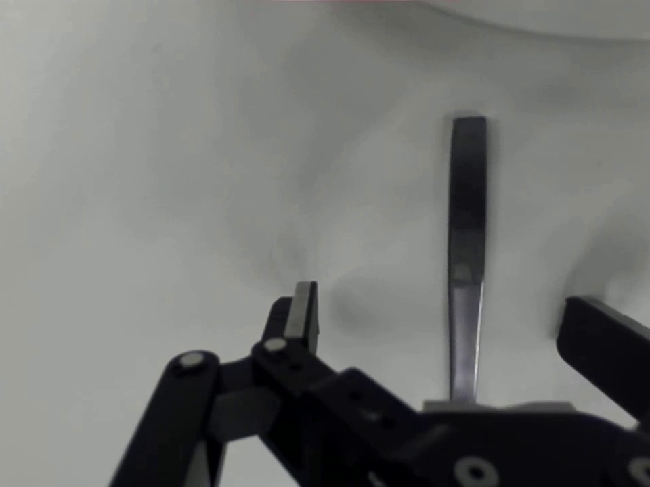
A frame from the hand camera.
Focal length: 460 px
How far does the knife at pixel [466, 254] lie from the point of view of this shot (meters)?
roughly 0.146 metres
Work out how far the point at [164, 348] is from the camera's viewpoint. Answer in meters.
roughly 0.189 metres
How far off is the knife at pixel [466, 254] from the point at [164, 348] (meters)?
roughly 0.124 metres
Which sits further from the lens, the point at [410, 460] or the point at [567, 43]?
the point at [567, 43]
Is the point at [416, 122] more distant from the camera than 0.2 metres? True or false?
false
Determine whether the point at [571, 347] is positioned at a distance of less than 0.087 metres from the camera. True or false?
false
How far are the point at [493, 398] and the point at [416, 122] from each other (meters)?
roughly 0.101 metres
